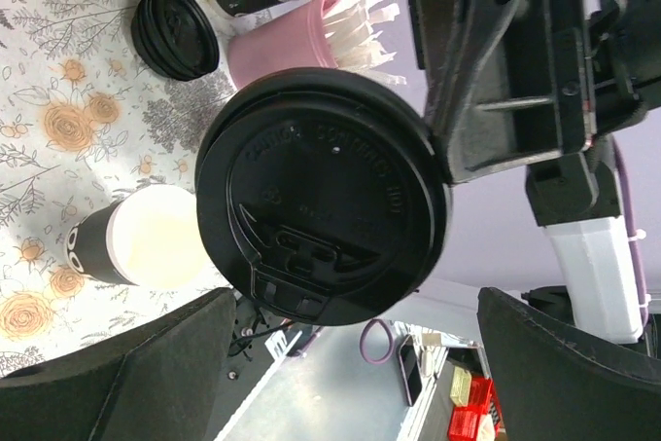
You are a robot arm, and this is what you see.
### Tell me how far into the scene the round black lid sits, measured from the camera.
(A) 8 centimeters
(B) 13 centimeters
(B)

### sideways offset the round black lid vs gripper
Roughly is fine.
1 centimeter to the left

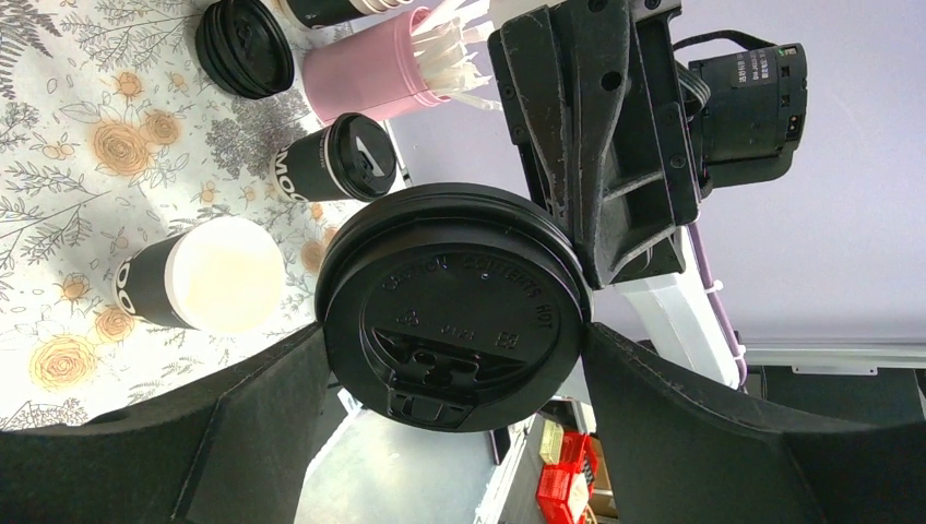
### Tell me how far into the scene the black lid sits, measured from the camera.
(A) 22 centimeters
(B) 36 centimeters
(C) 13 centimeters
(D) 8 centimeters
(C)

